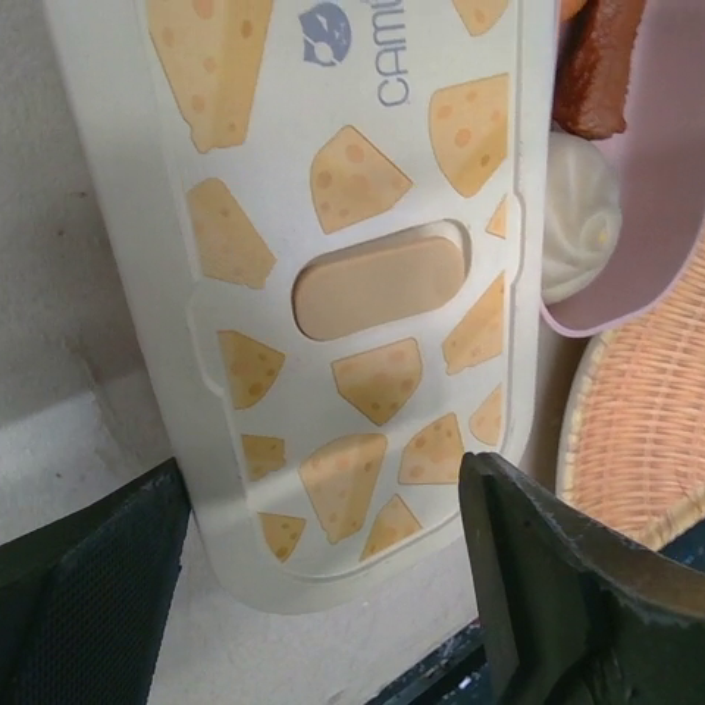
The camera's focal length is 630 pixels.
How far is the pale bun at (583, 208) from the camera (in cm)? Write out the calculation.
True size ≈ 4.8 cm
Opposite edges: (579, 290), (587, 141)
Size in the image = √((587 - 579)² + (290 - 141)²) = 149 px
Distance = focal length × true size / size in the image = 630 × 4.8 / 149 = 20.3 cm
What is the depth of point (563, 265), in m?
0.21
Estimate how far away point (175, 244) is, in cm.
11.5
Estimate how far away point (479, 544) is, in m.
0.14
